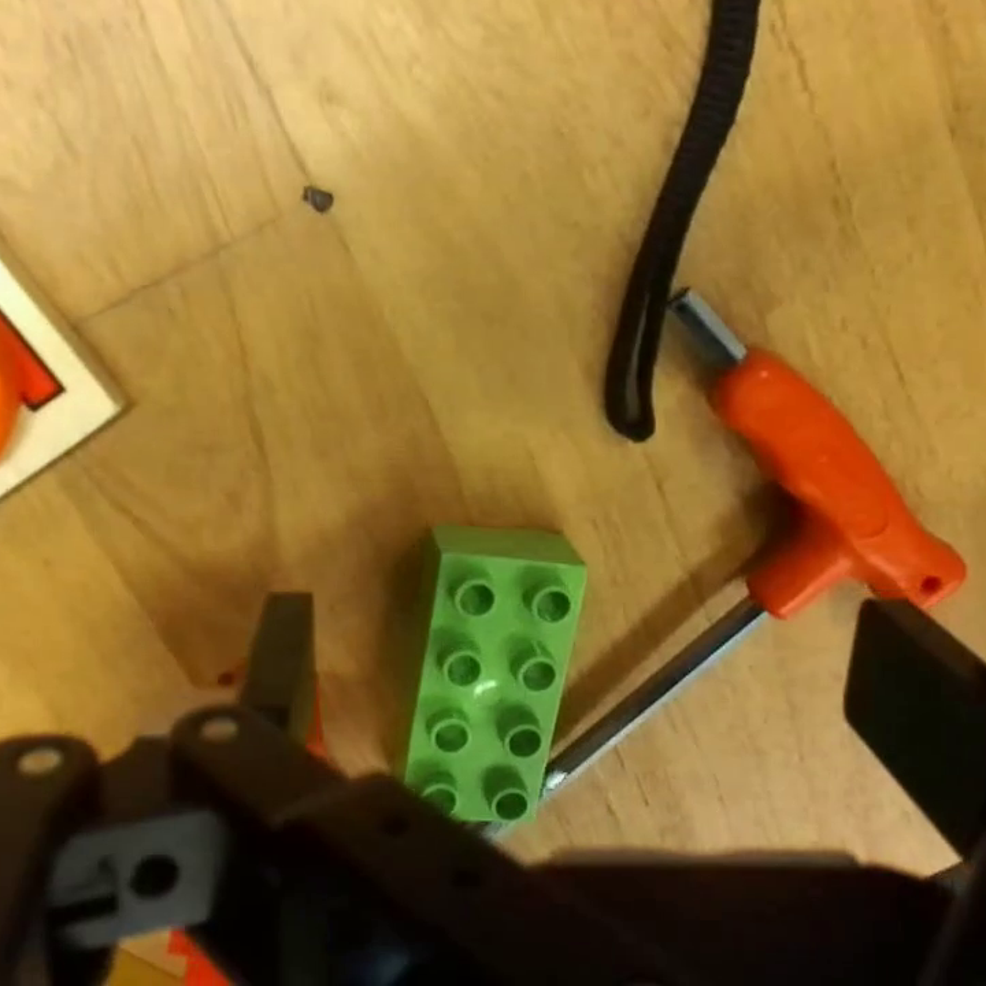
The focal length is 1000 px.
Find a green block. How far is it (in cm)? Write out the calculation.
Position in the image: (506, 577)
Endpoints: (419, 664), (563, 684)
Size in pixels = √((563 − 419)² + (684 − 664)²) = 145 px
Physical size ≈ 3.0 cm
Distance = focal length × physical size / size in pixels = 1000 × 3.0 / 145 = 20.7 cm
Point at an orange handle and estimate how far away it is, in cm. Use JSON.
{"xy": [864, 542], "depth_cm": 21.2}
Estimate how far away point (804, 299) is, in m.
0.21
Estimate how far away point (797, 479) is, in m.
0.21
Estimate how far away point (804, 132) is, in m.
0.20
